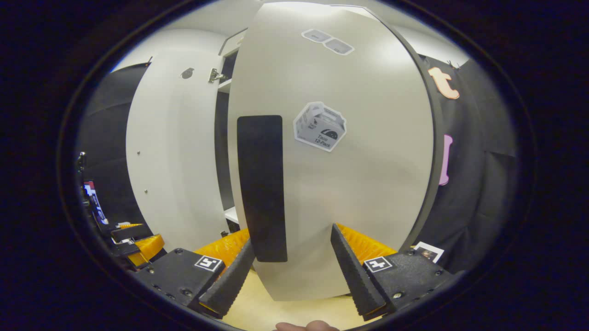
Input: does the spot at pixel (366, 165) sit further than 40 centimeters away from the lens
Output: No.
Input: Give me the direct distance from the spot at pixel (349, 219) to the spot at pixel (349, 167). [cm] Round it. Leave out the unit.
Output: 7
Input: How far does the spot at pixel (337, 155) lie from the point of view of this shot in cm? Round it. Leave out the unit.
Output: 15
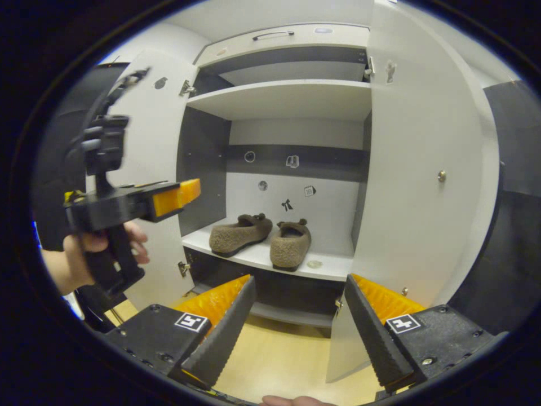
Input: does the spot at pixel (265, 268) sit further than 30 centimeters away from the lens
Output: Yes.
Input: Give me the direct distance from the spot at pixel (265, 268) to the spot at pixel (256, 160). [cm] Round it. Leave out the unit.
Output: 43
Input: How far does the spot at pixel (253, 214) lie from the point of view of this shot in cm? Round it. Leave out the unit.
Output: 69
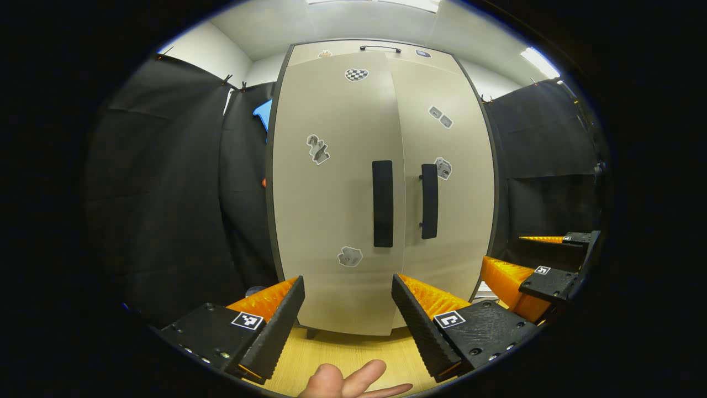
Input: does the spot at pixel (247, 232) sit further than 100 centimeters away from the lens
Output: No.
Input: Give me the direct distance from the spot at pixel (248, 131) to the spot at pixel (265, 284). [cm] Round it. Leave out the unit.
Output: 91
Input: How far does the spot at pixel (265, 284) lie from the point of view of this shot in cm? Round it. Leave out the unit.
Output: 77
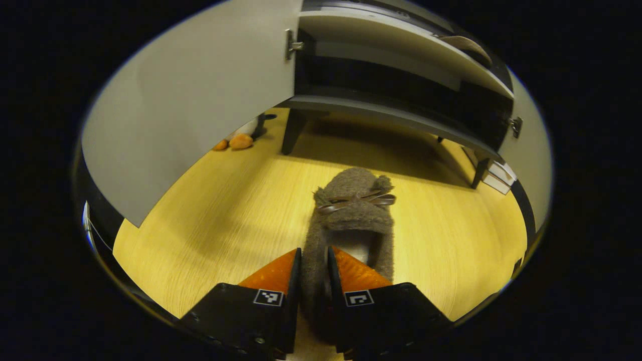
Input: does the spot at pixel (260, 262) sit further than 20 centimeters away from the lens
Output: No.
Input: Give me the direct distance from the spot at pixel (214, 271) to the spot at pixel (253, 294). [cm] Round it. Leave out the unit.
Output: 11
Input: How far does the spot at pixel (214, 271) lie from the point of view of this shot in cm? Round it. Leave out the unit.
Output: 12
